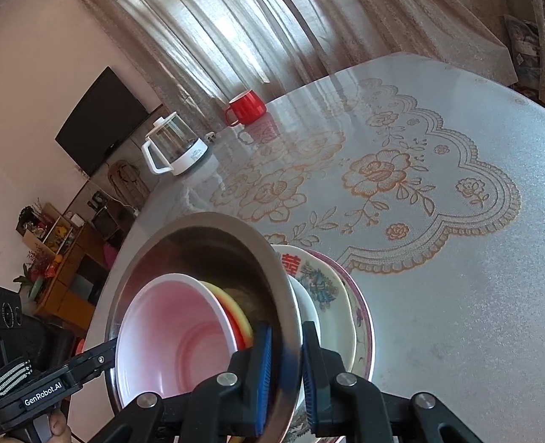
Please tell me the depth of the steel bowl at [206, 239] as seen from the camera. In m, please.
0.169
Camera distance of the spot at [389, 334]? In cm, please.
16.4
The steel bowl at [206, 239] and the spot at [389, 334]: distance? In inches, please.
5.8
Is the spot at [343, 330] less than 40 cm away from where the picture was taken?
Yep
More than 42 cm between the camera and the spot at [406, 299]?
Nope
